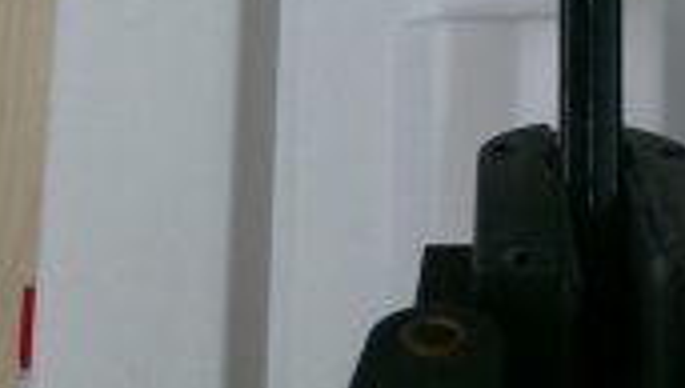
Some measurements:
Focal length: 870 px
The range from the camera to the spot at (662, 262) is 7.4 cm.
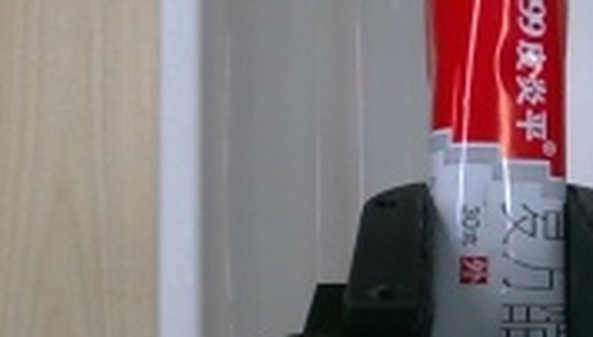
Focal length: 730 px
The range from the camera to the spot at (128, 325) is 26.2 cm.
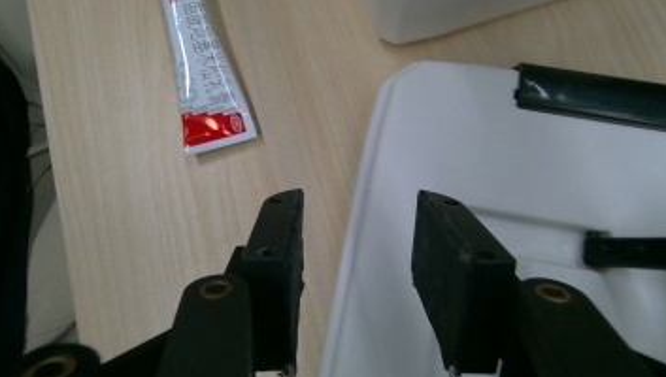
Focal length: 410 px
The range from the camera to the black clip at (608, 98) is 16.5 cm.
